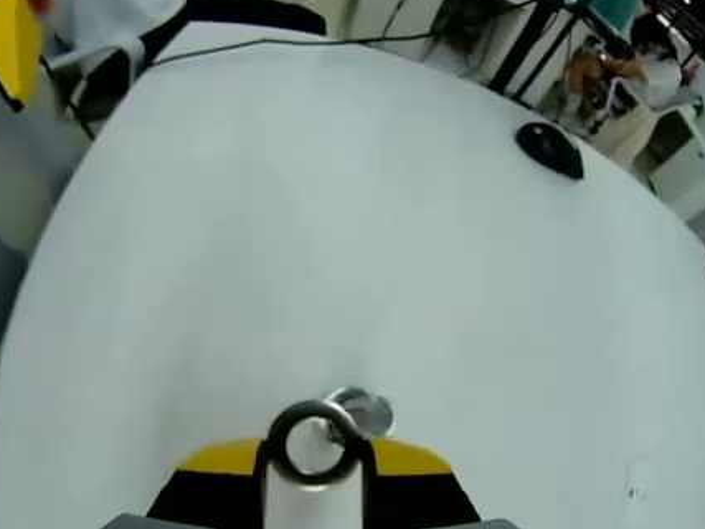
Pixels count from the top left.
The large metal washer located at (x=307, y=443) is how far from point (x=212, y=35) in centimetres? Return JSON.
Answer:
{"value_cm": 42.4}
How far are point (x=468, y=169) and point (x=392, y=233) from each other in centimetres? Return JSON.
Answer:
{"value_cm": 12.0}
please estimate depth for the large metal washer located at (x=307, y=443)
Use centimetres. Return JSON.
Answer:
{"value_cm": 18.3}
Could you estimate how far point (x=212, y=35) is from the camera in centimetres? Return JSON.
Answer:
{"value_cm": 32.5}
